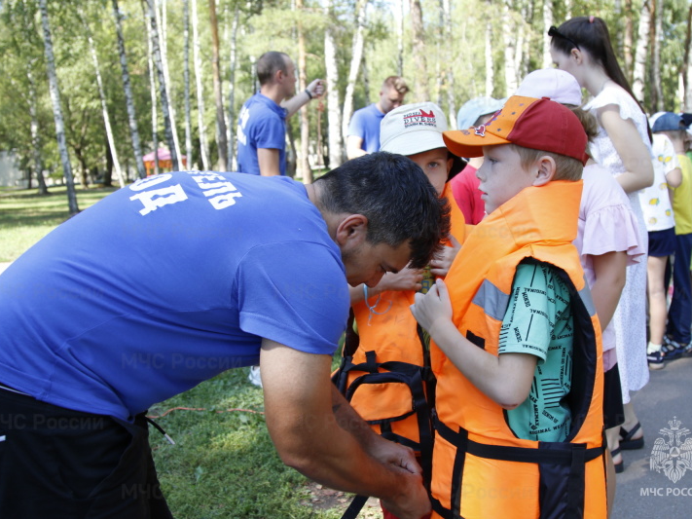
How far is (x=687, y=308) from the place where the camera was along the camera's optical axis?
5373mm

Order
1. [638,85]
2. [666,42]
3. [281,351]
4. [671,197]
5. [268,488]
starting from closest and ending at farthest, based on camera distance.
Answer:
[281,351], [268,488], [671,197], [638,85], [666,42]

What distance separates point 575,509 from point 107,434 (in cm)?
126

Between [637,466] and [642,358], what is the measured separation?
65cm

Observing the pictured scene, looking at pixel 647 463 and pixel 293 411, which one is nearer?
pixel 293 411

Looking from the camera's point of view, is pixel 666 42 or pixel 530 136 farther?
pixel 666 42

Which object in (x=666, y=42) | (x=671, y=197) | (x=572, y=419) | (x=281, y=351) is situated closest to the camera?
(x=281, y=351)

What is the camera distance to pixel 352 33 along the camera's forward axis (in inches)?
923

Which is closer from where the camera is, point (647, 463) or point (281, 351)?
point (281, 351)

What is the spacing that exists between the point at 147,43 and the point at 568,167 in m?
36.0

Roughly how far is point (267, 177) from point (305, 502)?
1999 millimetres

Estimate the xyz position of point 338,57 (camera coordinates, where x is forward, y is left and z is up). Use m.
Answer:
(35.27, 0.41, 10.87)

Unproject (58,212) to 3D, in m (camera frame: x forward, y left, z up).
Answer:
(23.07, 10.04, 1.63)

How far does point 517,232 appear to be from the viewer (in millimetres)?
1818

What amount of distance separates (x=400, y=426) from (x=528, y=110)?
1.12m

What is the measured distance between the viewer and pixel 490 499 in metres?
1.78

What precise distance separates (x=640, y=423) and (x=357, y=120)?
3478 mm

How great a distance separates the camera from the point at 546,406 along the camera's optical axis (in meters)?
1.85

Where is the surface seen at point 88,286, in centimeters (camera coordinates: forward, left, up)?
(158, 62, -7)

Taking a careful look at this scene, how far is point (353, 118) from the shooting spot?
6.05 m

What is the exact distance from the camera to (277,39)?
22.7 m

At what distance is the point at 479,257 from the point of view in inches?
73.6

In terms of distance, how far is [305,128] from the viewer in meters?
23.0
